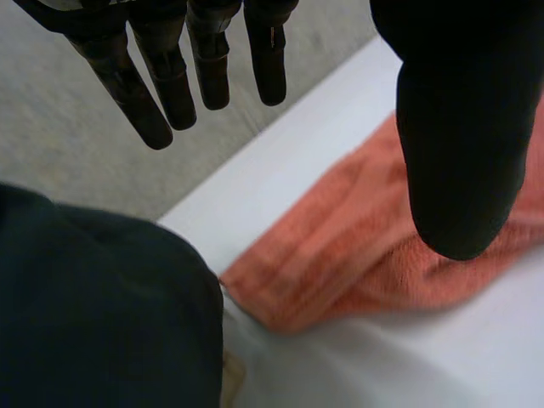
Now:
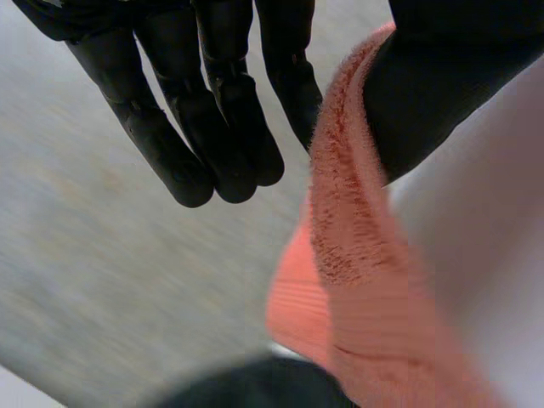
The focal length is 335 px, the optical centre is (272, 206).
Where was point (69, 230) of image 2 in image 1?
out of view
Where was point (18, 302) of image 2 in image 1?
out of view
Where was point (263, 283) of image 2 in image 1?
[123, 173]
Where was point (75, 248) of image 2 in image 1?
out of view
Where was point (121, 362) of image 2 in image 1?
out of view
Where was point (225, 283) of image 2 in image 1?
[74, 162]
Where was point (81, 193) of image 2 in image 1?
out of view
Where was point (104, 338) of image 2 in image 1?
out of view
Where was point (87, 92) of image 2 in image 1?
out of view
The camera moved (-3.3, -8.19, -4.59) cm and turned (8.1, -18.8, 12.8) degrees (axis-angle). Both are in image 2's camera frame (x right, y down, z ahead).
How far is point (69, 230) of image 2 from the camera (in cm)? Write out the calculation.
In image 1: out of view, so can't triangulate
Estimated depth ≈ 51.4 cm
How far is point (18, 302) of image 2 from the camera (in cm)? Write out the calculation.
In image 1: out of view, so can't triangulate
Estimated depth ≈ 50.8 cm
